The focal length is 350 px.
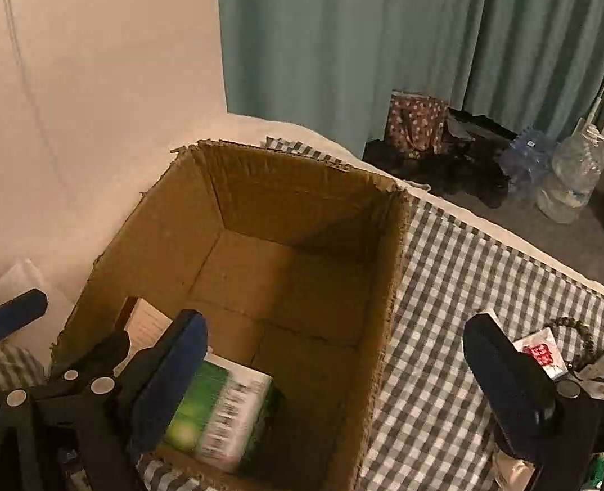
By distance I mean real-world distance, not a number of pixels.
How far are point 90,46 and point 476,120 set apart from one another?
77.01 inches

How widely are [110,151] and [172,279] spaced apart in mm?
242

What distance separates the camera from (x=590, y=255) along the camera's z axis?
108.9 centimetres

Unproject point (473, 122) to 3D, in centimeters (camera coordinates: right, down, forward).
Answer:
(99.5, -70.7, 173.9)

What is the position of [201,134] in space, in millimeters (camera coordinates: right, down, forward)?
(-170, -181, 535)

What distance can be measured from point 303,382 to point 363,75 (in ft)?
2.904

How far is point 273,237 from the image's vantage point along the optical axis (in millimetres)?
390

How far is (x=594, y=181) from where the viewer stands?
39.88 inches

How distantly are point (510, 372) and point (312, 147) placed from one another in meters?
0.468

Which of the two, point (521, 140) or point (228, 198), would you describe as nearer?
point (228, 198)

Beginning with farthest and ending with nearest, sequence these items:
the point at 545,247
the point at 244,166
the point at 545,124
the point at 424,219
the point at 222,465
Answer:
the point at 545,124, the point at 545,247, the point at 424,219, the point at 244,166, the point at 222,465

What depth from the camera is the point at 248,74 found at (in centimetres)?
68.8

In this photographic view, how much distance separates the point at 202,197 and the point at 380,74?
93.4 centimetres

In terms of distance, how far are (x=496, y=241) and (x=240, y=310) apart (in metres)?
0.320

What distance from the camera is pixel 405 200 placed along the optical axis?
10.28 inches

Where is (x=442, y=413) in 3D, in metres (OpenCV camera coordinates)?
(0.130, 0.165, 0.285)

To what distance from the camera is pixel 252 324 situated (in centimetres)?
34.7

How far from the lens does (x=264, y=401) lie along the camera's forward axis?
23.4 centimetres

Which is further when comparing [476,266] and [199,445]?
[476,266]

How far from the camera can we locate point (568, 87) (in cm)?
122.1

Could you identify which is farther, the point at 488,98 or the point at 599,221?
the point at 488,98

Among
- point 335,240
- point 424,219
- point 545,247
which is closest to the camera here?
point 335,240

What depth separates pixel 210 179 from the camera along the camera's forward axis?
341 millimetres
